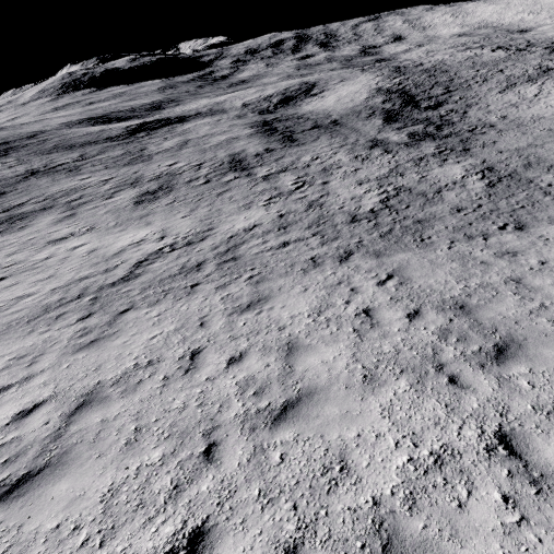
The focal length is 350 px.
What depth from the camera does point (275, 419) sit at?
5.49 meters

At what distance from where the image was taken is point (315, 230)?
15.1 m

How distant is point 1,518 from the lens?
4.53 metres

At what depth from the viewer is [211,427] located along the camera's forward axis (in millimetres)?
5519

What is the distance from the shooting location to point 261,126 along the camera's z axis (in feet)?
139

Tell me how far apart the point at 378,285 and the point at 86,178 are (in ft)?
102

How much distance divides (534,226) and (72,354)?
15.6m

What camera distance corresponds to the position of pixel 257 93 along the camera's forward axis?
67.3 metres

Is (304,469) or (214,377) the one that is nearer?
(304,469)

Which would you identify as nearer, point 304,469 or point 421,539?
point 421,539

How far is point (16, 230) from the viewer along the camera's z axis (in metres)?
22.1

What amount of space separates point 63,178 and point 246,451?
3603cm

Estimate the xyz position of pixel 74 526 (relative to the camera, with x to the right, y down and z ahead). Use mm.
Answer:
(-2556, 3159, 4255)

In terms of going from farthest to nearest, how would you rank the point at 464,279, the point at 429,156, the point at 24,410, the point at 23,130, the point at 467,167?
the point at 23,130 > the point at 429,156 > the point at 467,167 > the point at 464,279 > the point at 24,410

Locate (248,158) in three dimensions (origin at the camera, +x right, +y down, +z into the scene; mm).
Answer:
(-2366, -9861, 30331)

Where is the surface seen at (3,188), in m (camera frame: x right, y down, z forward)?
(-24.84, -7.94, 32.85)

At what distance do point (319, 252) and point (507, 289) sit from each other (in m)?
5.91

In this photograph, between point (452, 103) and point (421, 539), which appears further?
point (452, 103)

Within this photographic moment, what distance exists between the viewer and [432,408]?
520cm

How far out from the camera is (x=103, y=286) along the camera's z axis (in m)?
12.5

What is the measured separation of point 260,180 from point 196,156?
12172 mm

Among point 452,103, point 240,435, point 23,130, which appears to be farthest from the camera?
point 23,130

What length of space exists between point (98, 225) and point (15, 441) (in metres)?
16.7
